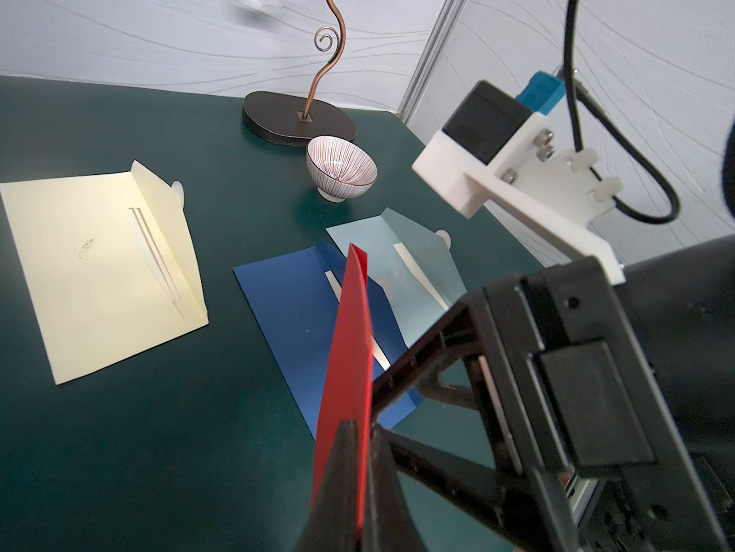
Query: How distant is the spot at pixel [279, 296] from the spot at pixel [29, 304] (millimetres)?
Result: 202 mm
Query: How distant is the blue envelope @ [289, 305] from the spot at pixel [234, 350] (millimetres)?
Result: 72 mm
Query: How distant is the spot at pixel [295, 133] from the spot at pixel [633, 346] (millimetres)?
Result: 546 mm
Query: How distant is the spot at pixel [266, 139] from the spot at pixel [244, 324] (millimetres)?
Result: 330 mm
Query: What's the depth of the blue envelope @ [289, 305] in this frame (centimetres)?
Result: 33.9 cm
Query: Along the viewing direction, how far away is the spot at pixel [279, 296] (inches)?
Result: 13.5 in
